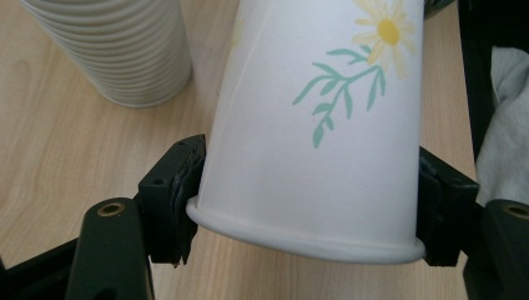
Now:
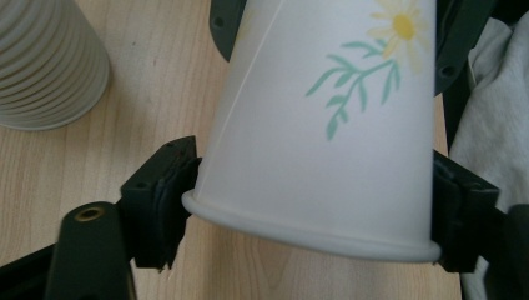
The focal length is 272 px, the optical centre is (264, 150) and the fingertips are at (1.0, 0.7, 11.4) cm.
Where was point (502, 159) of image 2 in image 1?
[526, 167]
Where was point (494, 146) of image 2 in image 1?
[518, 156]
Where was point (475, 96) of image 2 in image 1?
[499, 113]
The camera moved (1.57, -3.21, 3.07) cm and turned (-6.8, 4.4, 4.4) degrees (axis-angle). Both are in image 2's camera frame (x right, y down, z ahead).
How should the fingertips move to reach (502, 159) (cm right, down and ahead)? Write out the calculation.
In image 1: (526, 167)
Lens distortion: small
Without the rotation = (526, 167) rotated by (6.8, -4.4, -4.4) degrees = (489, 117)
Shift in y = 117 - 159 = -42 px
Pixels from centre = 117 - 150 = -33 px
Depth = (focal length · move down - pixels from centre · move ahead) / shift = (272 · (-3.21) - (-33) · 3.07) / (-42) = (-873.12 - (-101.31)) / (-42) = -771.81 / (-42) = 18.4 cm
Right of the camera ≈ 16.3 cm
Down from the camera ≈ 0.6 cm
From the fingertips = (right, down, depth) - fingertips = (16.3, 0.6, 18.4) - (1.0, 0.7, 11.4) = (15.3, -0.1, 7.0) cm
Would closing now pinch that exact spot? no
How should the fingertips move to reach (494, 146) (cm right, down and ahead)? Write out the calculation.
In image 1: (518, 156)
Lens distortion: small
Without the rotation = (518, 156) rotated by (6.8, -4.4, -4.4) degrees = (482, 107)
Shift in y = 107 - 146 = -39 px
Pixels from centre = 107 - 150 = -43 px
Depth = (focal length · move down - pixels from centre · move ahead) / shift = (272 · (-3.21) - (-43) · 3.07) / (-39) = (-873.12 - (-132.01)) / (-39) = -741.11 / (-39) = 19.0 cm
Right of the camera ≈ 16.3 cm
Down from the camera ≈ -0.2 cm
From the fingertips = (right, down, depth) - fingertips = (16.3, -0.2, 19.0) - (1.0, 0.7, 11.4) = (15.3, -0.9, 7.6) cm
Would closing now pinch that exact spot? no
